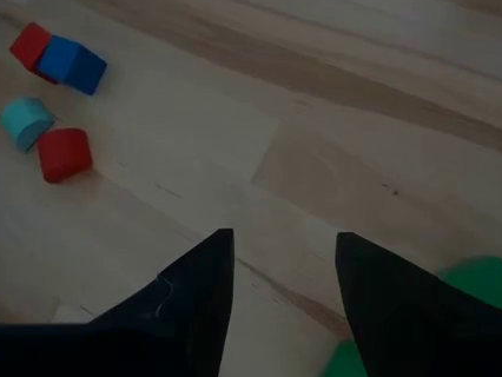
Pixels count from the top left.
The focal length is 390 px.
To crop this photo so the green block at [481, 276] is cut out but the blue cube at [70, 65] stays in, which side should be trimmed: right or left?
right
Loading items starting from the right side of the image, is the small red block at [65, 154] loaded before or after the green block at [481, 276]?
after
